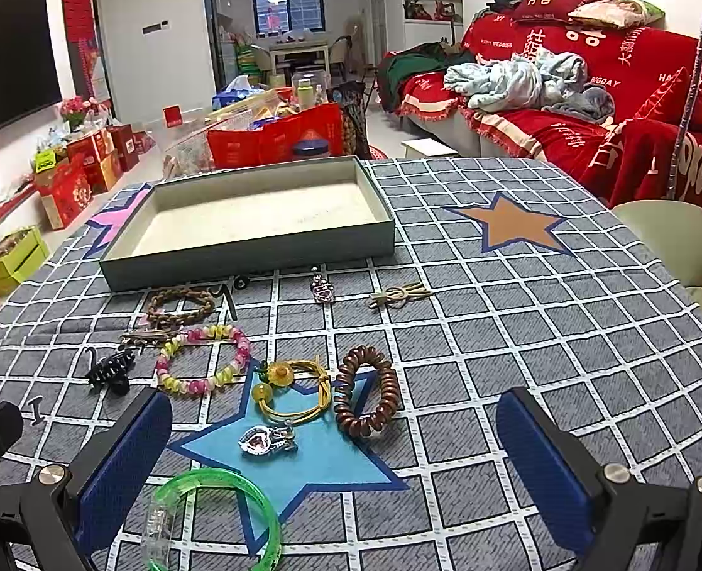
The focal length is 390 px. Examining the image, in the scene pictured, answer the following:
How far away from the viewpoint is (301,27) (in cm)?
517.6

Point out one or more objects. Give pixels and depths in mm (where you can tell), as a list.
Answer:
- red-covered sofa (626, 116)
- small charm (323, 288): 322 mm
- green bangle (212, 535)
- yellow cord bracelet (291, 388)
- knotted cord (400, 294)
- brown braided bracelet (178, 302)

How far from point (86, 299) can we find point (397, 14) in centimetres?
509.9

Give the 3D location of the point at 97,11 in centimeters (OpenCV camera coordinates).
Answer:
(-308.7, -340.7, 308.1)

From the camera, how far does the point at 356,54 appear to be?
5424 millimetres

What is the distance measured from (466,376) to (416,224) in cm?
21.5

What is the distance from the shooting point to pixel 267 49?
204.01 inches

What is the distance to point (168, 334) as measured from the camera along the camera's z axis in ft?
0.93

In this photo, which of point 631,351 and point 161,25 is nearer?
point 631,351

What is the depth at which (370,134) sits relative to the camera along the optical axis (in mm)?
2804

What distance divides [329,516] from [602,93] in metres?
1.81

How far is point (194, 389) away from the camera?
0.24m

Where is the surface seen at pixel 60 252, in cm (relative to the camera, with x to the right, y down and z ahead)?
(-39.4, -4.4, 41.6)

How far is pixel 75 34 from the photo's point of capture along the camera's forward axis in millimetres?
2286

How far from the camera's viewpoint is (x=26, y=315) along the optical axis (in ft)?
1.02

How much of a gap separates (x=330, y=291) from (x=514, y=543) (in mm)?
233

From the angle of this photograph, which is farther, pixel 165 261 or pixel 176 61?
pixel 176 61

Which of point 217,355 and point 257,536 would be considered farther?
point 217,355
